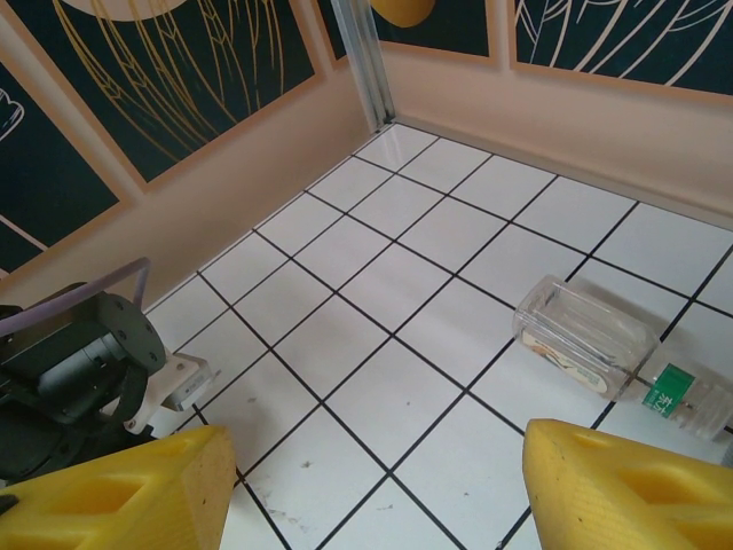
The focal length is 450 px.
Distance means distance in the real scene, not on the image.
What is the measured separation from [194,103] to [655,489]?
2.207 feet

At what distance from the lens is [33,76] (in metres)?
0.496

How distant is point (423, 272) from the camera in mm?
523

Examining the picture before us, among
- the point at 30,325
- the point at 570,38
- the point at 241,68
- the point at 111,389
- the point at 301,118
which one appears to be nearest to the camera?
the point at 30,325

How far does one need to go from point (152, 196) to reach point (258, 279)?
0.651 feet

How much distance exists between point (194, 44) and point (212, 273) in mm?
301

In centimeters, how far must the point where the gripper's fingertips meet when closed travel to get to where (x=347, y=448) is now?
34.0

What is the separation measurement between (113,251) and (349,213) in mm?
333

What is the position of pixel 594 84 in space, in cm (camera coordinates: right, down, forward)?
(25.4, -21.7, 49.8)

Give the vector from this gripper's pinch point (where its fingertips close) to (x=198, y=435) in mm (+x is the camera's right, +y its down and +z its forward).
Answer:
(-33, -6, -10)

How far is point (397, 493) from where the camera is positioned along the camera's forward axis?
0.373 meters

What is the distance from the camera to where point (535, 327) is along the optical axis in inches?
15.75

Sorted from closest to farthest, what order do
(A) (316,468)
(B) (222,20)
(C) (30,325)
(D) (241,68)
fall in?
(C) (30,325) < (A) (316,468) < (B) (222,20) < (D) (241,68)

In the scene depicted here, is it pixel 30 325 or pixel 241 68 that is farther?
pixel 241 68

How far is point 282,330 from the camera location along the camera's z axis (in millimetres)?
525

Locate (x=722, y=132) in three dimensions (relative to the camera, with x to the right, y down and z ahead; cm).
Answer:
(34.5, -14.3, 43.5)

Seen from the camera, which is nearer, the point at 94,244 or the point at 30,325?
the point at 30,325

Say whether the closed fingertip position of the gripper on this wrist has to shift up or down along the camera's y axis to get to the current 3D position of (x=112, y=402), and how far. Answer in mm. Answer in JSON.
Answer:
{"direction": "down", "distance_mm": 46}

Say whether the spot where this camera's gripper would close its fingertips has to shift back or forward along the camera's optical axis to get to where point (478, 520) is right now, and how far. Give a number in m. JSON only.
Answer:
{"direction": "forward", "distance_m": 0.251}

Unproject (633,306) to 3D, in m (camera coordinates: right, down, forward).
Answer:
(0.252, 0.025, 0.423)

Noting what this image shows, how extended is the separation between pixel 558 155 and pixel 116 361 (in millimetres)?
562

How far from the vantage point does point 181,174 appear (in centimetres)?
64.4

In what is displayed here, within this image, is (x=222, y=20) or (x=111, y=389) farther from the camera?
(x=222, y=20)

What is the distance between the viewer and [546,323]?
40.5 centimetres

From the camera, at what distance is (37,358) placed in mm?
236

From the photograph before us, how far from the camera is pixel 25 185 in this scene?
532mm

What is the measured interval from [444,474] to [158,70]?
575 millimetres
